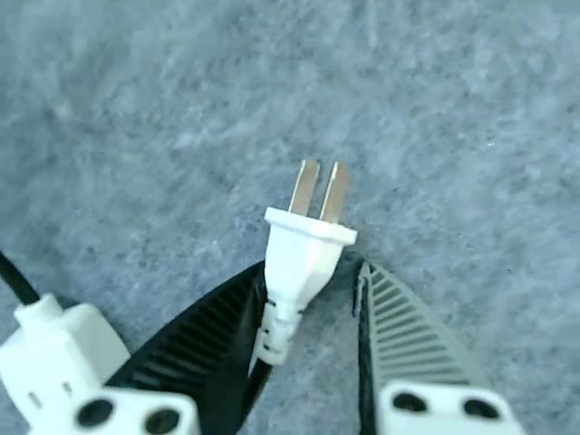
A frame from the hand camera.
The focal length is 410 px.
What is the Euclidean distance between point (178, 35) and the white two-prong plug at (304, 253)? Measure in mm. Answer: Approximately 73 mm.
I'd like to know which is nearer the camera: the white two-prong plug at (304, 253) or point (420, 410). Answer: The nearer one is point (420, 410).
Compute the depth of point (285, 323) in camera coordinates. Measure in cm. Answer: Looks like 11.5 cm.
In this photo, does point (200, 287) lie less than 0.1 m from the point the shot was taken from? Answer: nope
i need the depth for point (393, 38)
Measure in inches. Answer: It's about 4.6 in away.
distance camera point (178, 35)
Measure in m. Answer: 0.120 m from the camera.
